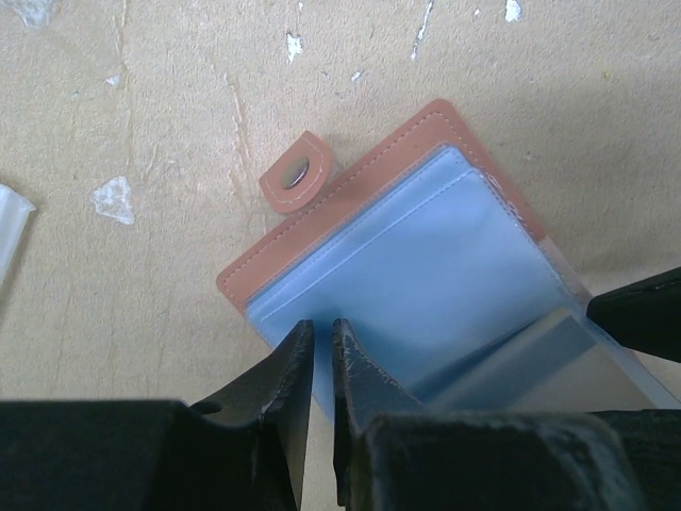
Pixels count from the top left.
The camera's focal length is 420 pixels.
Q1. which is deeper point (229, 467) or point (352, 166)
A1. Point (352, 166)

Q2. Point (17, 221) to point (382, 428), how far in mm?
A2. About 172 millimetres

Q3. What is the true 3D distance from point (574, 218) to point (229, 467) in mm?
A3. About 138 millimetres

Q4. Point (382, 428) or point (17, 221), which one's closer?
A4. Point (382, 428)

